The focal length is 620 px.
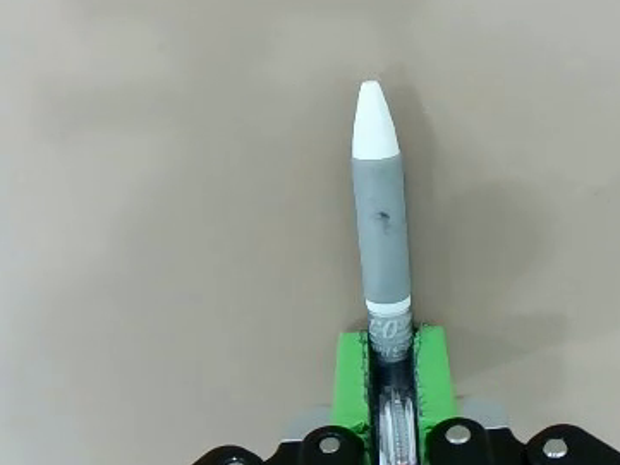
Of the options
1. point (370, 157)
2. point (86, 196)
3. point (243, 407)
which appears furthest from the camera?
point (243, 407)

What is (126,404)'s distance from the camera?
0.177 m

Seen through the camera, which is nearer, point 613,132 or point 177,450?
point 613,132

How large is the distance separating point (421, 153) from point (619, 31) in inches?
2.16

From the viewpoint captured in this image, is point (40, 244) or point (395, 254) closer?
point (395, 254)

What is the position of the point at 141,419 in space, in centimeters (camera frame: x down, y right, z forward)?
(5.6, -5.1, 17.8)

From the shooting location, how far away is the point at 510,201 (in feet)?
0.468

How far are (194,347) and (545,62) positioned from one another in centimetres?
11.5

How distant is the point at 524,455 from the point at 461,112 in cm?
7.6

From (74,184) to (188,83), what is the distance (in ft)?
0.133

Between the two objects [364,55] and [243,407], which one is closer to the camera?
[364,55]

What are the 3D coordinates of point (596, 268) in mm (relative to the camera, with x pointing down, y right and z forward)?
(10, 73, 147)

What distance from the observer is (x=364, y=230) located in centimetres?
13.5

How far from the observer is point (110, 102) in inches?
5.60

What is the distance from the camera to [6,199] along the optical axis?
155 mm

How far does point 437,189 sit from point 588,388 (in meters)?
0.076

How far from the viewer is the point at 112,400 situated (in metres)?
0.177

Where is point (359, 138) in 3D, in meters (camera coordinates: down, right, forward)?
(-0.020, 0.010, 0.127)

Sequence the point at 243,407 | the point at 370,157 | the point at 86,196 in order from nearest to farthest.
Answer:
1. the point at 370,157
2. the point at 86,196
3. the point at 243,407

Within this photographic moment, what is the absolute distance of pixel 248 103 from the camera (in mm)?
140

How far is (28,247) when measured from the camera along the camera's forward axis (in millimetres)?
160

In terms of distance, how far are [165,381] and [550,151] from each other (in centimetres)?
12.0

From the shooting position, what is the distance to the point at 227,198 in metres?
0.149
